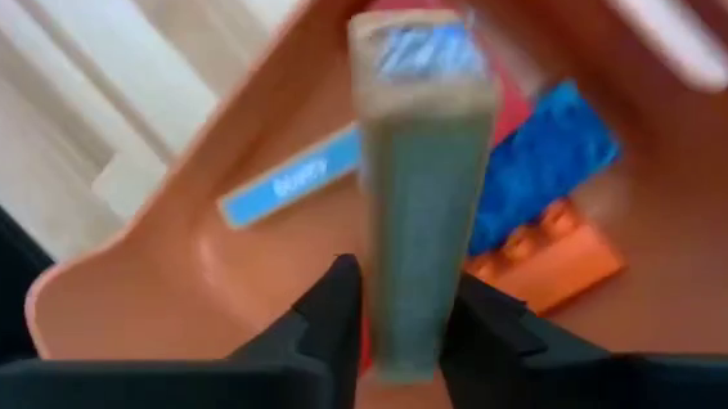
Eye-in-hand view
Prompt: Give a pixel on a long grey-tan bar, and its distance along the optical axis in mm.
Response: column 422, row 161, 54 mm

